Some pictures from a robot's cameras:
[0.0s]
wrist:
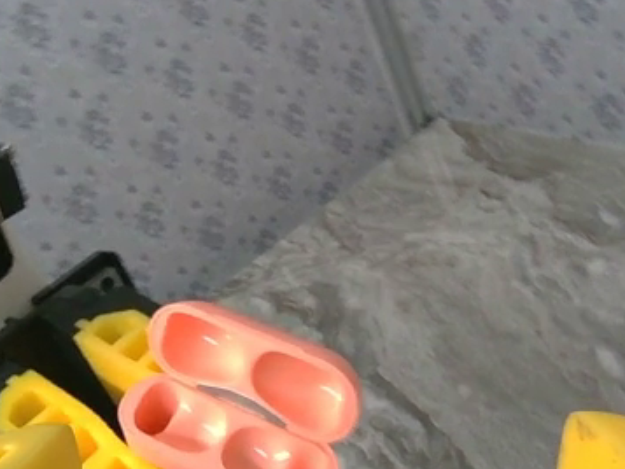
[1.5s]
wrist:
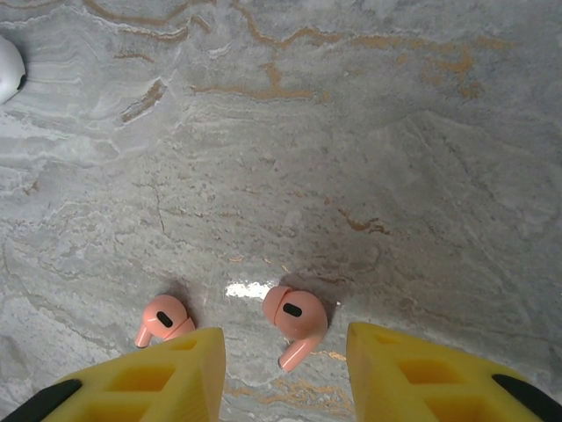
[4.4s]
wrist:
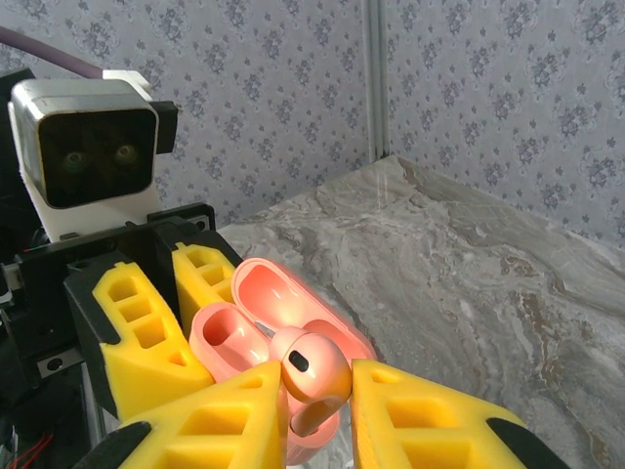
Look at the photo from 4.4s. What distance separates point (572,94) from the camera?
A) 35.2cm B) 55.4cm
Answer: B)
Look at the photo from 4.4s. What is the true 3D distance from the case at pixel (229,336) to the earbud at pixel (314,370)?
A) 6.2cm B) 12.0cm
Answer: A)
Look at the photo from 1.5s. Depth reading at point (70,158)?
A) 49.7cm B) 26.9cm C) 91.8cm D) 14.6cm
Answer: D)
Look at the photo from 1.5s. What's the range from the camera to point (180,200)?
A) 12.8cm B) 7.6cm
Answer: A)
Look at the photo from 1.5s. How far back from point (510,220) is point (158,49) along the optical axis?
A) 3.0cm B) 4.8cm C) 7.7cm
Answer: A)
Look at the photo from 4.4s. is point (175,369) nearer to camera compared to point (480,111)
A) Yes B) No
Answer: A)
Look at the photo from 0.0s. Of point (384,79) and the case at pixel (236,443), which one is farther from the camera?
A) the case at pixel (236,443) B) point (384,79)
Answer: B)
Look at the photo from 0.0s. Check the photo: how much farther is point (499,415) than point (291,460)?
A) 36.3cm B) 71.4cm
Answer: A)
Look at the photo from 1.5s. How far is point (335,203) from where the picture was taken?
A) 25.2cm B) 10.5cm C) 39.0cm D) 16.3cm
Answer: B)
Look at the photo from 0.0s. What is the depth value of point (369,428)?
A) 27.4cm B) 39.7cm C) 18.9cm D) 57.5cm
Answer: D)
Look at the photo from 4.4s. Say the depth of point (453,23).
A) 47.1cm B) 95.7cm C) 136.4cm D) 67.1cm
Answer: D)
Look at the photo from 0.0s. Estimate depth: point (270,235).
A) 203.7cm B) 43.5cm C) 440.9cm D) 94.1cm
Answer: D)
